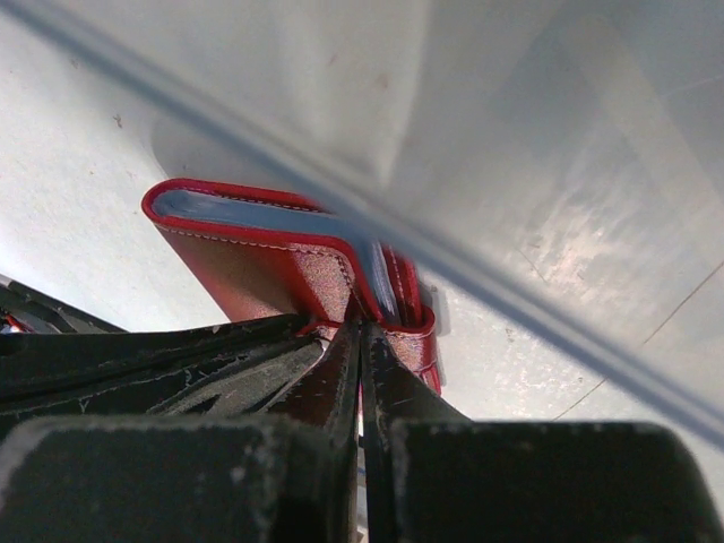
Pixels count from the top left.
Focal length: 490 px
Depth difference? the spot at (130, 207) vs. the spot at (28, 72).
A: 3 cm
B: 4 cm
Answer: B
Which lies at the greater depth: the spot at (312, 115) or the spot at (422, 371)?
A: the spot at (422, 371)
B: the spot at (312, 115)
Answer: A
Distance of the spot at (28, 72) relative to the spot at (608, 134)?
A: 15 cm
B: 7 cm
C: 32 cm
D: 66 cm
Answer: A
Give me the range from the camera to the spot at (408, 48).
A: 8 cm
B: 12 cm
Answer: A
